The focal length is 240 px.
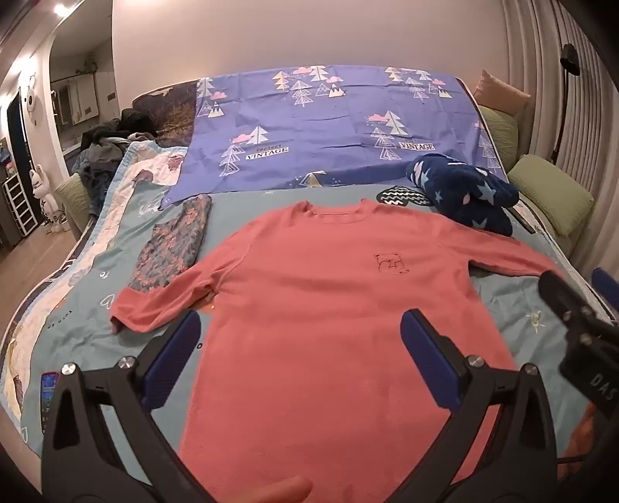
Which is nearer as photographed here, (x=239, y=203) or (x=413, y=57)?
(x=239, y=203)

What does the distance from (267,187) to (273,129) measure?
0.390m

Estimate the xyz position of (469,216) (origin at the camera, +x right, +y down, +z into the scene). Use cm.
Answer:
(33.0, -5.3, 37.3)

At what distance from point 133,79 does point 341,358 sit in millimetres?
1844

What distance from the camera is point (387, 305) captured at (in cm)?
26.5

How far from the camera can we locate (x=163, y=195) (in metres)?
0.778

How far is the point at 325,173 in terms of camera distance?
0.709 m

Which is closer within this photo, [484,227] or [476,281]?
[476,281]

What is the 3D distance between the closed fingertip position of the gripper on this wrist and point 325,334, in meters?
0.133

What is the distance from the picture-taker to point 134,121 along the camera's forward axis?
2.814 feet

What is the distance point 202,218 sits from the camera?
522 millimetres

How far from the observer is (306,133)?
34.26 inches

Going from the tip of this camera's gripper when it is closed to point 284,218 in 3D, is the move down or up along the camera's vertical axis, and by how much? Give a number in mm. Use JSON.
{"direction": "up", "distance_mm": 81}

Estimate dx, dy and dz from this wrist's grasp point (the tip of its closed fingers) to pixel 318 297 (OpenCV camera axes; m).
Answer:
(0.024, 0.031, 0.155)

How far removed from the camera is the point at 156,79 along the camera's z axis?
1019 millimetres

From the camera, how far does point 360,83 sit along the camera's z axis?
0.940 metres

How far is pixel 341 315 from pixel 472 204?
351 mm

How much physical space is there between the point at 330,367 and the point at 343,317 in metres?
0.063

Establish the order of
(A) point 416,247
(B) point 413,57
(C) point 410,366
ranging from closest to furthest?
1. (C) point 410,366
2. (A) point 416,247
3. (B) point 413,57

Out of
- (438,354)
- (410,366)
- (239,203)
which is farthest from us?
(239,203)

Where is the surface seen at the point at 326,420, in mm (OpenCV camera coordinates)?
(24, 156, 168)

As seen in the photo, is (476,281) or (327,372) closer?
(327,372)

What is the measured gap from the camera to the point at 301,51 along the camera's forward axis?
3.172 ft

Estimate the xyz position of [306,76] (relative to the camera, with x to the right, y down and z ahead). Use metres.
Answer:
(0.038, -0.835, 0.977)

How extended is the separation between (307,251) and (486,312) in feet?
0.897

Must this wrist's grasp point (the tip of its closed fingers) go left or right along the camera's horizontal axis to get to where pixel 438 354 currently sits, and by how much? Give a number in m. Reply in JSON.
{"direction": "right", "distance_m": 0.054}

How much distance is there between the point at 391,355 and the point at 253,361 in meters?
0.144
